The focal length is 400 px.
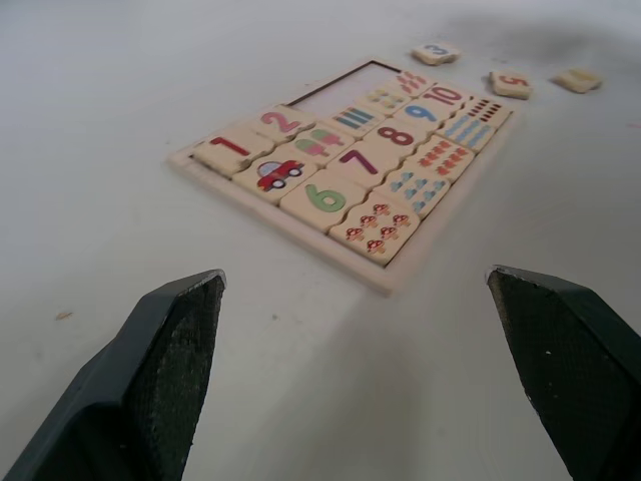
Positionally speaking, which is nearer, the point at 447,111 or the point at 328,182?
the point at 328,182

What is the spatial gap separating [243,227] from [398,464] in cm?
10.3

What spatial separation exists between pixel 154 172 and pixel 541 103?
0.275 meters

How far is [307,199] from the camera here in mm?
178

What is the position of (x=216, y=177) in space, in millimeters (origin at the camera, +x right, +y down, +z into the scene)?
(-48, -29, 184)

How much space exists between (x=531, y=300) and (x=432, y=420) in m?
0.056

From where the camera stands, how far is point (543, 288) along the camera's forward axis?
7.9cm

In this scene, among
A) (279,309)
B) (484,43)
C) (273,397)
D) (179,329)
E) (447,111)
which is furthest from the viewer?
(484,43)

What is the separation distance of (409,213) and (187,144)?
0.382 ft

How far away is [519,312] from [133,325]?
80mm

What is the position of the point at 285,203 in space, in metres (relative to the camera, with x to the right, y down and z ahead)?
(-0.015, -0.016, 0.174)

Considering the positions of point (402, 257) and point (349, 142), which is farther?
point (349, 142)

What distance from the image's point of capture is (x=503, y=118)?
10.17 inches

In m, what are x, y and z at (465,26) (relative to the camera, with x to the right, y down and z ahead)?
(0.149, -0.219, 0.400)

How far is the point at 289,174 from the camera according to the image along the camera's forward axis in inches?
7.44

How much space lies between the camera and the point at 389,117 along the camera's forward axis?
241 millimetres

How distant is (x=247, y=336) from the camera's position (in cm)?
13.1

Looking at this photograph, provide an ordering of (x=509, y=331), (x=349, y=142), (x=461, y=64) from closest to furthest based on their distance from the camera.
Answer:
(x=509, y=331) → (x=349, y=142) → (x=461, y=64)

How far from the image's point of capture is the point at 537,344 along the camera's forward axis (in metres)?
0.081

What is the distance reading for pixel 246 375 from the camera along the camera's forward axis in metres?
0.122

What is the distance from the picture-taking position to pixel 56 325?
0.126 metres

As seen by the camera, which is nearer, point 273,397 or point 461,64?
point 273,397

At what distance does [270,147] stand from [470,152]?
11.3 cm
